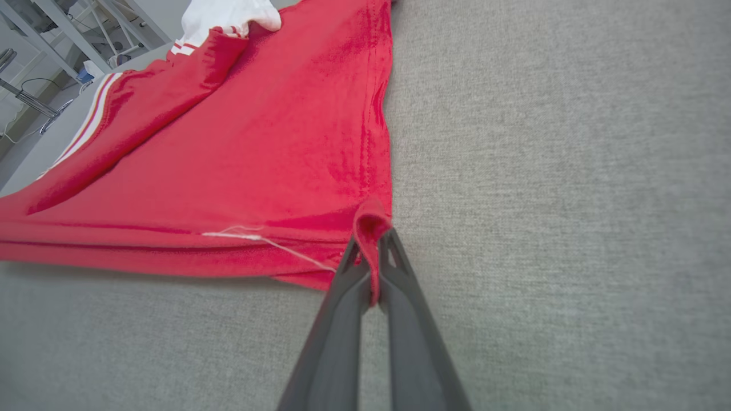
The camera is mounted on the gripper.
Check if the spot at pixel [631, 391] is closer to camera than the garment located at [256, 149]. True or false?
true
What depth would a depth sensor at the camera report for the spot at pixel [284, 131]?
7.3 inches
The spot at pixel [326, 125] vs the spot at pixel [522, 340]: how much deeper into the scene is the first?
2.9 inches
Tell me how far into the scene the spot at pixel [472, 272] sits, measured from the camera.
4.5 inches
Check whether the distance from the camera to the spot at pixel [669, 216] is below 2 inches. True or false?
false
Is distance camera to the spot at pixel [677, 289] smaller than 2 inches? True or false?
false
